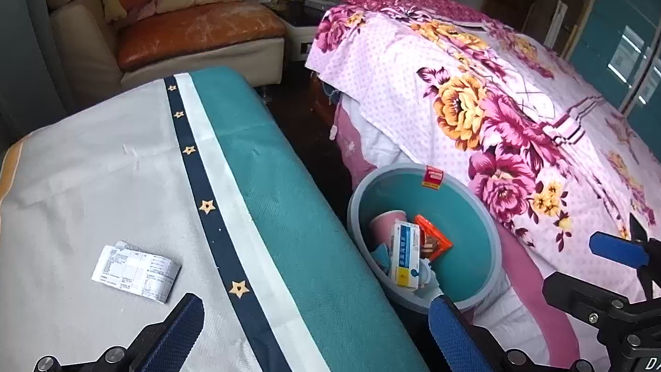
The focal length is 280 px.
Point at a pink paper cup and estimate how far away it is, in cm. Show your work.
Location: (381, 225)
Opposite edges: (374, 242), (395, 210)
Size in the image = √((395 - 374)² + (242 - 210)²) = 38 px
Actual size ≈ 6.5 cm
Distance from the camera = focal length · actual size / size in the image = 280 · 6.5 / 38 = 47.9 cm
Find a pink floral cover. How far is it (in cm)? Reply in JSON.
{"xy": [471, 97], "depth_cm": 36.5}
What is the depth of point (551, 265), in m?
0.280
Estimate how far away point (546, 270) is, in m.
0.296
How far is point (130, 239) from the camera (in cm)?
23.1
